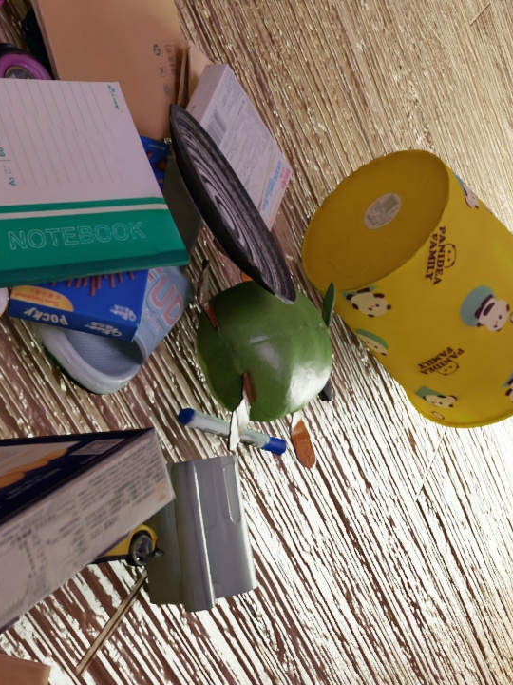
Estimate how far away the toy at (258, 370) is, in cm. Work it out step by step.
Edge pixels: (301, 292), (301, 464)
Physical span ≈ 15.2 cm
Span in pixels = 464 - 292 = 172 px
Focal length ≈ 870 px
Depth = focal length · physical span / span in pixels = 870 · 15.2 / 172 = 76.9 cm
